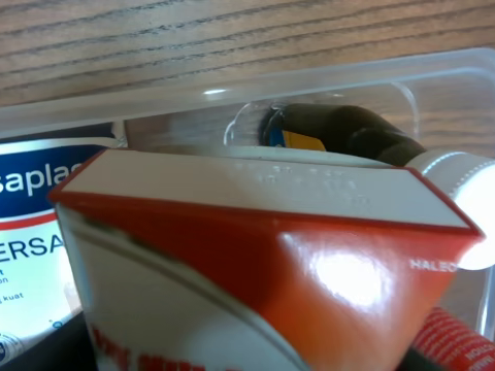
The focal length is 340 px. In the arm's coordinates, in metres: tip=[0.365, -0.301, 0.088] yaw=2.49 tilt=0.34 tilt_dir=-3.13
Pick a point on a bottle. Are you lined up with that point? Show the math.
Bottle: at (484, 183)
Where the gripper would land: (178, 206)
Gap right in the picture ≈ 0.059 m
Gap up in the picture ≈ 0.038 m
Picture right, in the arm's axes = (cos(yaw), sin(yaw)) = (cos(2.49), sin(2.49)) = (-0.795, 0.606)
Picture up, in the arm's axes = (-sin(yaw), cos(yaw)) = (-0.606, -0.795)
Move = gap right · picture right + gap up · picture up = 0.059 · (-0.795, 0.606) + 0.038 · (-0.606, -0.795) = (-0.070, 0.006) m
Goal = tip + move = (0.365, -0.301) + (-0.070, 0.006) = (0.295, -0.295) m
Length of the move = √((-0.070)² + 0.006²) = 0.070 m
Lined up (within 0.02 m)? 0.070 ≥ 0.02, so no
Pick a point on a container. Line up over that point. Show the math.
Container: at (447, 94)
Where the gripper would land: (178, 206)
Gap right in the picture ≈ 0.171 m
Gap up in the picture ≈ 0.063 m
Picture right, in the arm's axes = (cos(yaw), sin(yaw)) = (cos(2.49), sin(2.49)) = (-0.795, 0.606)
Picture up, in the arm's axes = (-sin(yaw), cos(yaw)) = (-0.606, -0.795)
Move = gap right · picture right + gap up · picture up = 0.171 · (-0.795, 0.606) + 0.063 · (-0.606, -0.795) = (-0.174, 0.054) m
Goal = tip + move = (0.365, -0.301) + (-0.174, 0.054) = (0.191, -0.247) m
Length of the move = √((-0.174)² + 0.054²) = 0.182 m
Lined up already (within 0.02 m)? 0.182 ≥ 0.02, so no
